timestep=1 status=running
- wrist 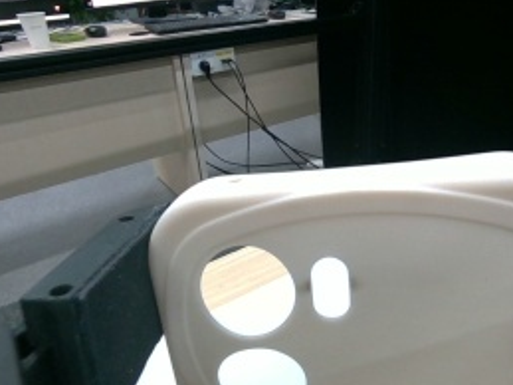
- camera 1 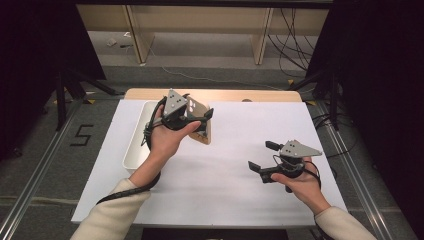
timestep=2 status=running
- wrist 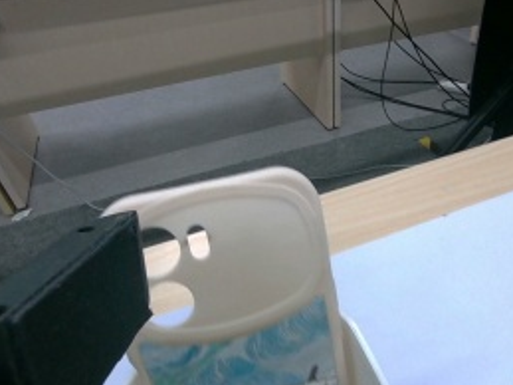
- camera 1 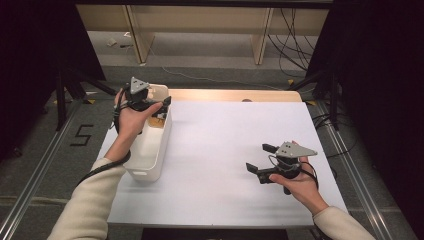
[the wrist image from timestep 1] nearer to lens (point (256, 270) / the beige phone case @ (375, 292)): The beige phone case @ (375, 292)
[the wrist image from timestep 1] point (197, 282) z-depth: 0.08m
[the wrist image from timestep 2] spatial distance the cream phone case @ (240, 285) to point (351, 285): 0.17m
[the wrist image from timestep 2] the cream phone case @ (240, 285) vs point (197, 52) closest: The cream phone case @ (240, 285)
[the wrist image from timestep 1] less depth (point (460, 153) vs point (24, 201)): Point (460, 153)
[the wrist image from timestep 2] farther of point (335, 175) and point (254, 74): Point (254, 74)
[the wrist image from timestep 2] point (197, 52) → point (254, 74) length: 0.90m
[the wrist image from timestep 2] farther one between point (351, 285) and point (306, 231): Point (351, 285)
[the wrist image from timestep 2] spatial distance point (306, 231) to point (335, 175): 1.42m
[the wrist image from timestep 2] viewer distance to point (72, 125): 2.09m
